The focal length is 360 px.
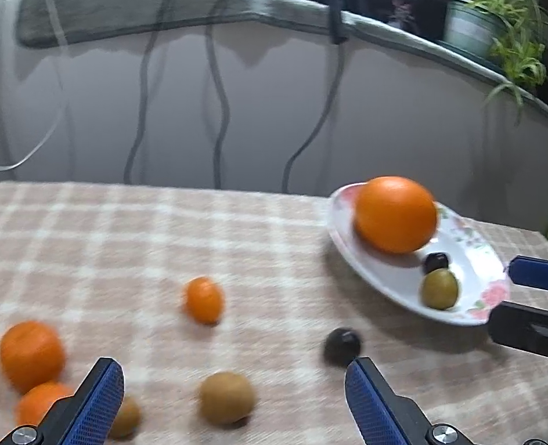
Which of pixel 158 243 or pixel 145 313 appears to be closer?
pixel 145 313

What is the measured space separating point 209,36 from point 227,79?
0.066 m

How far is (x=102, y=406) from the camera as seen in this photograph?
0.084 metres

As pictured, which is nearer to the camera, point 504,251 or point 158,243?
point 158,243

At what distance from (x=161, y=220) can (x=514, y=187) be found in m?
0.723

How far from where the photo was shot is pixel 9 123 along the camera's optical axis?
402mm

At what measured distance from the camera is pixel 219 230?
28.9 cm

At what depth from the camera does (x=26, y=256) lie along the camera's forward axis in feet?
0.712

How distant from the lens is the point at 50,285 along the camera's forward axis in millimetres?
203

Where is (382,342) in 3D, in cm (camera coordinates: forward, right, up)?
(22.9, 7.7, -8.1)

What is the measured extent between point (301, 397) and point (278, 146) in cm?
39.9

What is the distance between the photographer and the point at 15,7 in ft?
1.006

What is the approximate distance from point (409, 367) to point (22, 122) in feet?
1.804

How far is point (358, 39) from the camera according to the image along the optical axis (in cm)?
43.8

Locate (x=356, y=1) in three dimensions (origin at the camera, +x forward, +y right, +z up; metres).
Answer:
(0.476, 0.138, 0.351)

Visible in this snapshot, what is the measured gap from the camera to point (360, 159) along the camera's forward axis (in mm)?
558

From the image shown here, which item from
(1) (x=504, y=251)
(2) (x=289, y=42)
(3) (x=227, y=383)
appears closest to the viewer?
(3) (x=227, y=383)

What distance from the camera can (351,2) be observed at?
1.566 ft

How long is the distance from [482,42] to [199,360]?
2.178 feet

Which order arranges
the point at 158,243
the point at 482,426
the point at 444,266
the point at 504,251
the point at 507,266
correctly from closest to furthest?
the point at 482,426 → the point at 158,243 → the point at 444,266 → the point at 507,266 → the point at 504,251

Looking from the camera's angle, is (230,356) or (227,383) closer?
(227,383)

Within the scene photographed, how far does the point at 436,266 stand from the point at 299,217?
0.132 m

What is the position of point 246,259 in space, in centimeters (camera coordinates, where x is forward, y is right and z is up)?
(26.8, -2.1, -2.8)
